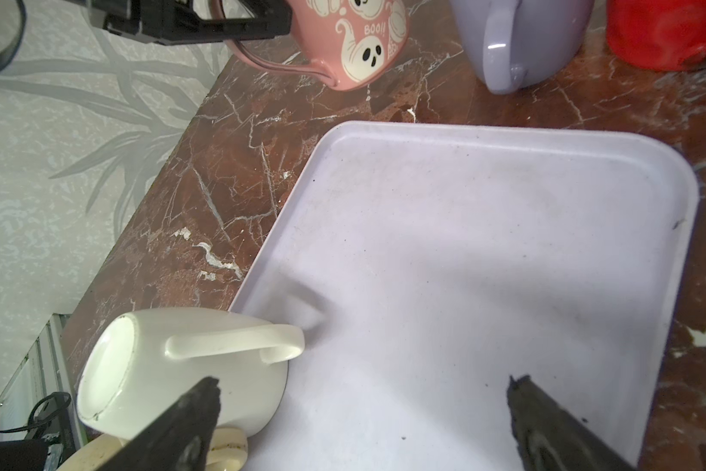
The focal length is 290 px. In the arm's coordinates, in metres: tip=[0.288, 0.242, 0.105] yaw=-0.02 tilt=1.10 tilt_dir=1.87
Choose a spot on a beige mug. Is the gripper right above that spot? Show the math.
Beige mug: pixel (226, 458)
Spot straight below the gripper: (443, 399)
Gap right in the picture: about -0.128 m
Gap up in the picture: about -0.028 m
Picture right, in the arm's axes = (cos(yaw), sin(yaw)) = (cos(-0.02), sin(-0.02)) = (1.000, -0.020)
Picture up, in the arm's axes = (-sin(yaw), cos(yaw)) = (0.020, 1.000)
Move = gap right * picture right + gap up * picture up = -0.128 * (1.000, -0.020) + (-0.028) * (0.020, 1.000) = (-0.129, -0.025) m
Goal = tip + move = (0.288, 0.242) + (-0.129, -0.025) = (0.159, 0.217) m
Distance to move = sqrt((-0.129)^2 + (-0.025)^2) = 0.131 m
Lined up (within 0.02 m)? 0.131 >= 0.02, so no
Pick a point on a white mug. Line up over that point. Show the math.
White mug: pixel (157, 349)
Spot straight below the gripper: (443, 399)
Gap right in the picture: about -0.125 m
Gap up in the picture: about 0.023 m
Picture right, in the arm's axes = (cos(yaw), sin(yaw)) = (cos(-0.02), sin(-0.02)) = (1.000, -0.020)
Picture up, in the arm's axes = (-sin(yaw), cos(yaw)) = (0.020, 1.000)
Move = gap right * picture right + gap up * picture up = -0.125 * (1.000, -0.020) + 0.023 * (0.020, 1.000) = (-0.125, 0.025) m
Goal = tip + move = (0.288, 0.242) + (-0.125, 0.025) = (0.163, 0.267) m
Distance to move = sqrt((-0.125)^2 + 0.025^2) = 0.127 m
Lined up already (within 0.02 m)? 0.127 >= 0.02, so no
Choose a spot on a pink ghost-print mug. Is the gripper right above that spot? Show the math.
Pink ghost-print mug: pixel (349, 23)
Spot straight below the gripper: (443, 399)
Gap right in the picture: about -0.002 m
Gap up in the picture: about 0.210 m
Picture right, in the arm's axes = (cos(yaw), sin(yaw)) = (cos(-0.02), sin(-0.02)) = (1.000, -0.020)
Picture up, in the arm's axes = (-sin(yaw), cos(yaw)) = (0.020, 1.000)
Move = gap right * picture right + gap up * picture up = -0.002 * (1.000, -0.020) + 0.210 * (0.020, 1.000) = (0.002, 0.210) m
Goal = tip + move = (0.288, 0.242) + (0.002, 0.210) = (0.290, 0.452) m
Distance to move = sqrt(0.002^2 + 0.210^2) = 0.210 m
Lined up (within 0.02 m)? 0.210 >= 0.02, so no
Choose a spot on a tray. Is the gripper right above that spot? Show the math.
Tray: pixel (467, 256)
Spot straight below the gripper: (443, 399)
Gap right in the picture: about 0.029 m
Gap up in the picture: about 0.075 m
Picture right, in the arm's axes = (cos(yaw), sin(yaw)) = (cos(-0.02), sin(-0.02)) = (1.000, -0.020)
Picture up, in the arm's axes = (-sin(yaw), cos(yaw)) = (0.020, 1.000)
Move = gap right * picture right + gap up * picture up = 0.029 * (1.000, -0.020) + 0.075 * (0.020, 1.000) = (0.031, 0.074) m
Goal = tip + move = (0.288, 0.242) + (0.031, 0.074) = (0.319, 0.316) m
Distance to move = sqrt(0.031^2 + 0.074^2) = 0.080 m
Lined up (within 0.02 m)? 0.080 >= 0.02, so no
